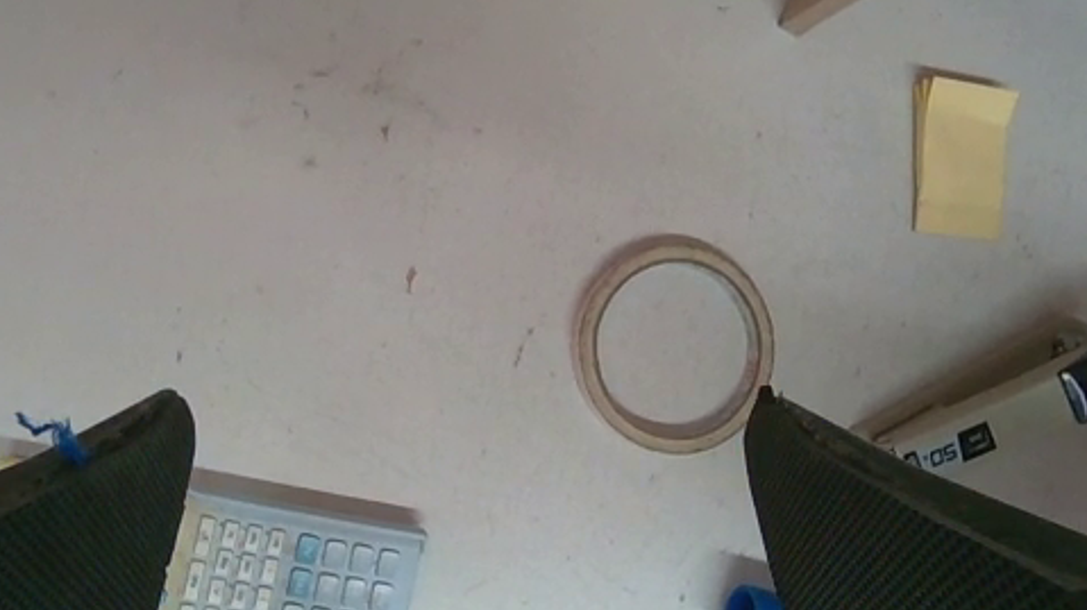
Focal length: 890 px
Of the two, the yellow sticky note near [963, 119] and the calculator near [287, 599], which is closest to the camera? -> calculator
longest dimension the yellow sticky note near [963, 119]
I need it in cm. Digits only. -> 7.6
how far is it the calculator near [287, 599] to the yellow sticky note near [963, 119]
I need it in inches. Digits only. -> 15.2
